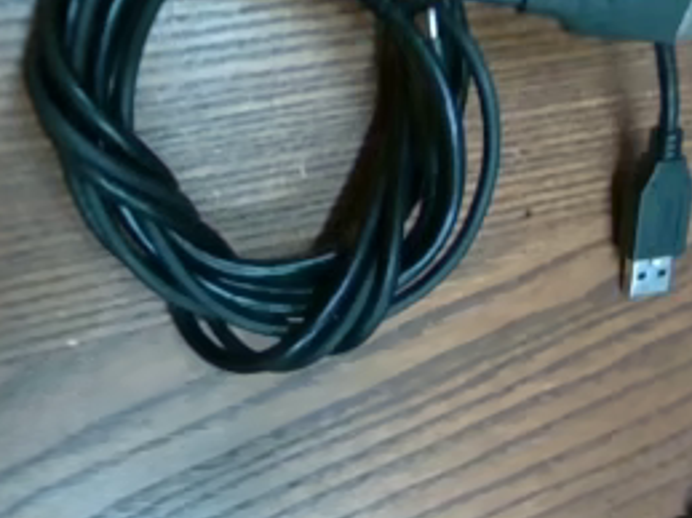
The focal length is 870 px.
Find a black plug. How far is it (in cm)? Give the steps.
Location: (658, 214)
Opposite edges: (642, 296), (670, 130)
Size in the image = √((670 - 642)² + (296 - 130)²) = 168 px
Actual size ≈ 4.7 cm
Depth = focal length · actual size / size in the image = 870 · 4.7 / 168 = 24.3 cm
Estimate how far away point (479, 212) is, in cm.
21.1
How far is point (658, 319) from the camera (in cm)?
24.6
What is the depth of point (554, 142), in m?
0.231
